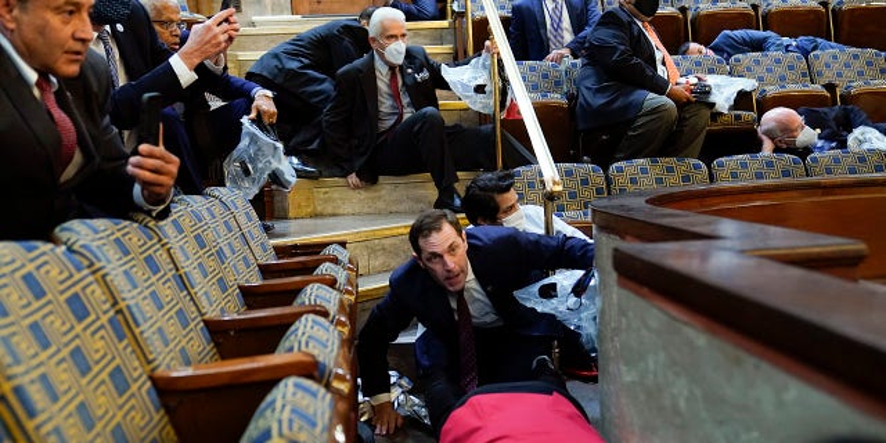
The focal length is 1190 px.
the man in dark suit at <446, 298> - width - 0.56 meters
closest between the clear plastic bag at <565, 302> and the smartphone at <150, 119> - The smartphone
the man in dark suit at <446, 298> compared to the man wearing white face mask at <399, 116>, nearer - The man in dark suit
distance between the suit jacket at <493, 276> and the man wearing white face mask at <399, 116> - 1.42 meters
